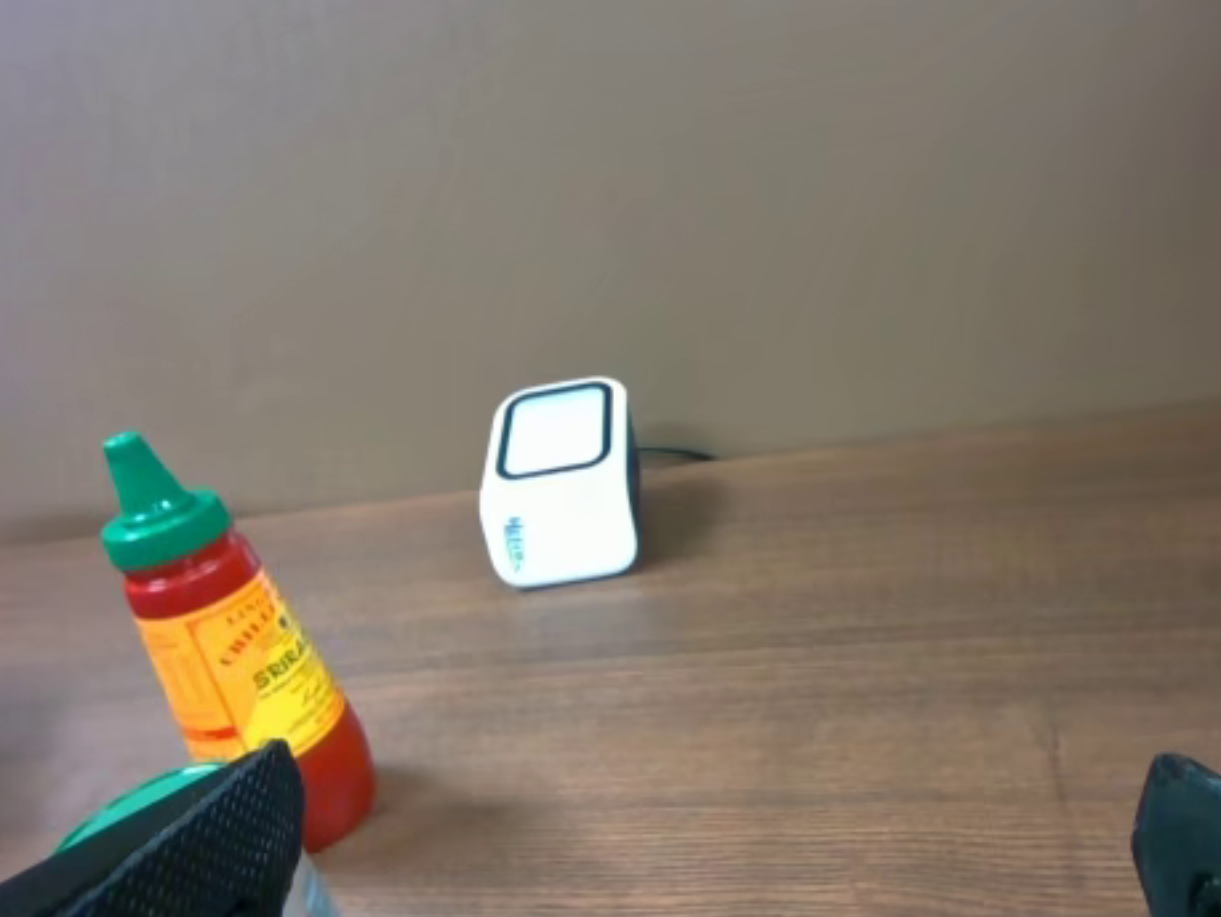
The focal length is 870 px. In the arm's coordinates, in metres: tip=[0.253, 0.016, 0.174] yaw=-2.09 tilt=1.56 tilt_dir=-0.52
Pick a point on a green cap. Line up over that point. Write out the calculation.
Green cap: pixel (163, 526)
Going straight down, the gripper lands: below the image
Gap right in the image ≈ -0.204 m
Gap up in the image ≈ 0.192 m
Image right, in the arm's axes = (cos(yaw), sin(yaw)) = (cos(-2.09), sin(-2.09)) = (-0.496, -0.868)
Image up, in the arm's axes = (-sin(yaw), cos(yaw)) = (0.868, -0.496)
Move = gap right × image right + gap up × image up = -0.204 × (-0.496, -0.868) + 0.192 × (0.868, -0.496) = (0.268, 0.082) m
Target = tip + move = (0.253, 0.016) + (0.268, 0.082) = (0.521, 0.098) m
Length of the move = √(0.268² + 0.082²) = 0.280 m
Lined up before the move (within 0.02 m)? 0.280 ≥ 0.02, so no
